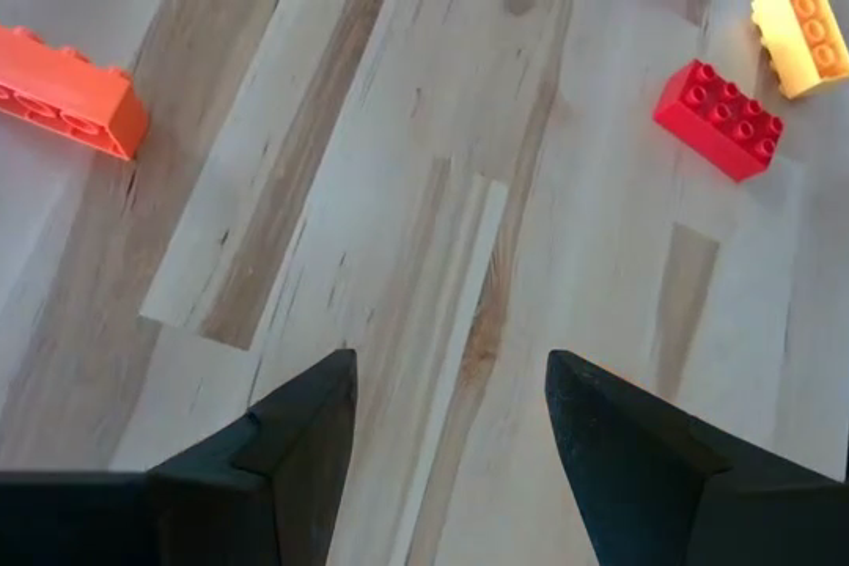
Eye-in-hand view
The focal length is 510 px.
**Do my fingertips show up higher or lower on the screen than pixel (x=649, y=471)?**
higher

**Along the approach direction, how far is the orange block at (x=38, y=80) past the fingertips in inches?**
around 3.5 in

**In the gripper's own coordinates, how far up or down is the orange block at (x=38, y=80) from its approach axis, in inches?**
2.5 in up

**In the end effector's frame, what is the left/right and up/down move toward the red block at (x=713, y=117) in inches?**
5.7 in to the right / 1.9 in up

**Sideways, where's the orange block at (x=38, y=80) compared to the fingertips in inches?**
5.5 in to the left

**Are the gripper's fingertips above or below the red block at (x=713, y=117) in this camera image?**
below

